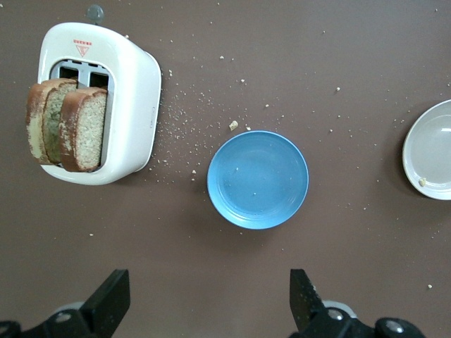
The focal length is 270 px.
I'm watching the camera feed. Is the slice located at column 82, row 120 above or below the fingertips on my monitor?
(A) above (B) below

A

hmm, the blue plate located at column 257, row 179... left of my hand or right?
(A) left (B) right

B

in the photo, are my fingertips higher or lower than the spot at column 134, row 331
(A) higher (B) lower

A

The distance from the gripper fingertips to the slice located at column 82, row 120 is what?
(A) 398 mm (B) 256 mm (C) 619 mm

B

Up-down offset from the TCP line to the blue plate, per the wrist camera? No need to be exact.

Up by 14 mm.

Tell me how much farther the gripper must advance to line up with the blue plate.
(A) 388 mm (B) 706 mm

A

